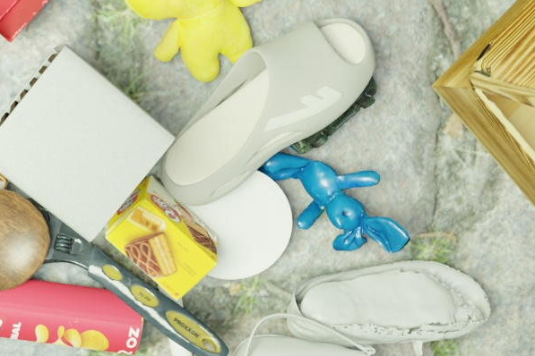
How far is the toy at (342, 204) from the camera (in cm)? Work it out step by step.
Edge pixels: (259, 168), (408, 240)
Real span ≈ 18.4 cm
Span in pixels = sqrt((408 - 259)^2 + (240 - 168)^2) = 165 px
Focal length ≈ 820 px
Distance = focal length * real span / span in pixels = 820 * 18.4 / 165 = 91.4 cm
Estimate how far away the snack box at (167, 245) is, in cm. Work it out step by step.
Edge pixels: (124, 202), (202, 279)
Real span ≈ 11.6 cm
Span in pixels = sqrt((202 - 124)^2 + (279 - 202)^2) = 110 px
Distance = focal length * real span / span in pixels = 820 * 11.6 / 110 = 86.5 cm
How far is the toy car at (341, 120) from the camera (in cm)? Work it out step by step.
Edge pixels: (297, 153), (377, 85)
Real span ≈ 11.5 cm
Span in pixels = sqrt((377 - 297)^2 + (153 - 85)^2) = 105 px
Distance = focal length * real span / span in pixels = 820 * 11.5 / 105 = 89.8 cm
